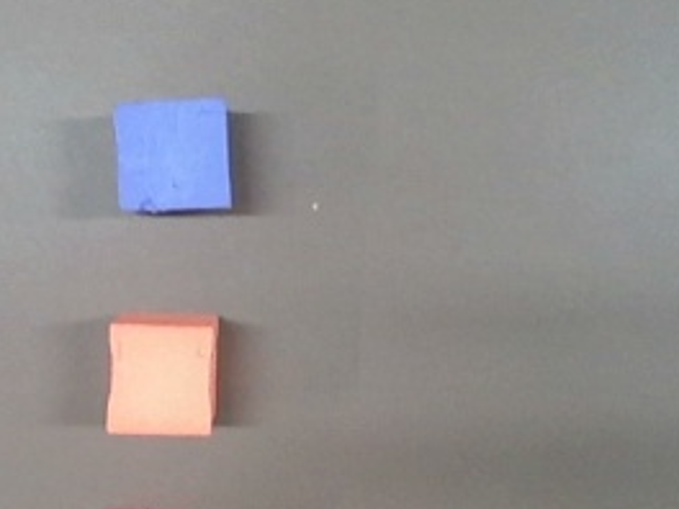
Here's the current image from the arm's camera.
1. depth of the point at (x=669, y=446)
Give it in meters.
0.637m
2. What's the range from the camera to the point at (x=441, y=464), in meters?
0.625m
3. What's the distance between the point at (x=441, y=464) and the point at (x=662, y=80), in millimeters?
262mm
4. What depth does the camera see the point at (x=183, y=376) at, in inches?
21.5in
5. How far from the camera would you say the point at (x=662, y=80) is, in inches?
24.7in
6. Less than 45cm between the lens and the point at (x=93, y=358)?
No
